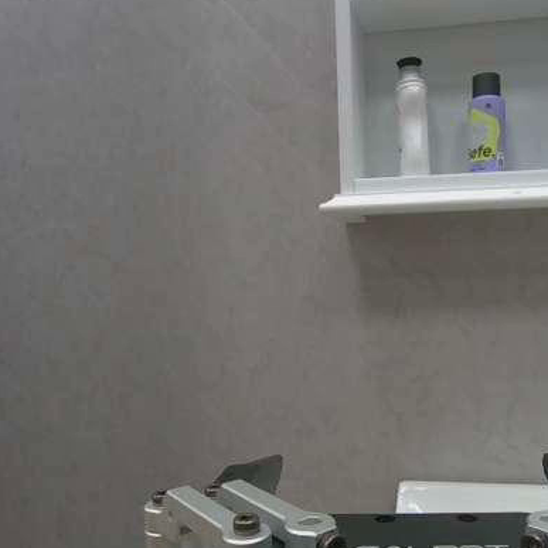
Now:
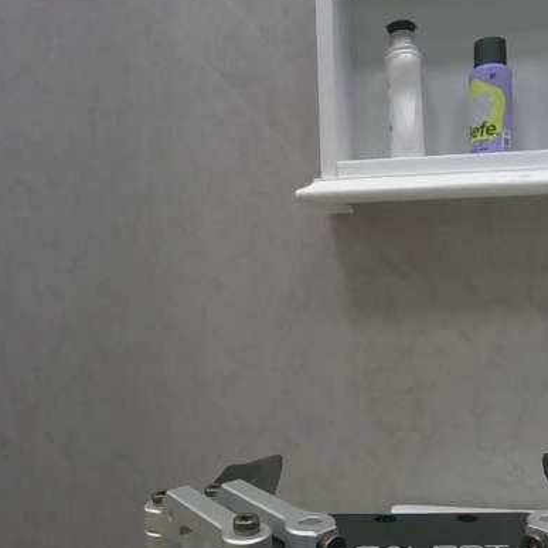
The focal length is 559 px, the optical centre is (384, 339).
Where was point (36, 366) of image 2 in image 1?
[77, 359]
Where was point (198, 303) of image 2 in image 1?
[227, 303]
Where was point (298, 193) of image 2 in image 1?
[321, 206]
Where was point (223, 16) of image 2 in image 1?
[250, 48]
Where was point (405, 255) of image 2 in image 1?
[412, 260]
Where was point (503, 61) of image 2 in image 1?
[497, 93]
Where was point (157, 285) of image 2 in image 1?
[189, 286]
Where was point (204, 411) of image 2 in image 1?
[231, 399]
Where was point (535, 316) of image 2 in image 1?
[526, 313]
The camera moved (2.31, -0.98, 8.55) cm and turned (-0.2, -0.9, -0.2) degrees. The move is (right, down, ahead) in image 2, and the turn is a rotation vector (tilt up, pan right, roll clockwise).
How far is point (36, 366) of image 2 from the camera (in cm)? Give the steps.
In image 1: (77, 359)
Lens distortion: small
Corrected for the turn = (77, 359) rotated by (0.2, 0.9, 0.2) degrees = (88, 356)
Disparity in x = 88 - 36 = 52 px
Pixels from centre = 88 - 384 = -296 px
Depth = (focal length × move right - pixels from centre × move ahead) / disparity = (559 × 2.31 - (-296) × 8.55) / 52 = (1291.29 - (-2530.8)) / 52 = 3822.09 / 52 = 73.5 cm
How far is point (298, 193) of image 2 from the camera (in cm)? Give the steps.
In image 1: (321, 206)
Lens distortion: small
Corrected for the turn = (321, 206) rotated by (0.2, 0.9, 0.2) degrees = (330, 204)
Disparity in x = 330 - 298 = 32 px
Pixels from centre = 330 - 384 = -54 px
Depth = (focal length × move right - pixels from centre × move ahead) / disparity = (559 × 2.31 - (-54) × 8.55) / 32 = (1291.29 - (-461.7)) / 32 = 1752.99 / 32 = 54.8 cm
